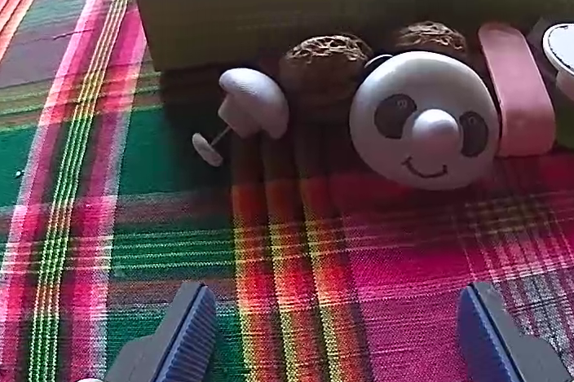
Prompt: Suppose the fingers open to 95 millimetres. Is the small white toy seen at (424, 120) too wide to slip between them?
Response: no

Prompt: Which horizontal direction should the small white toy be moved so that it is in the centre of the image, not off to one side?
Response: left

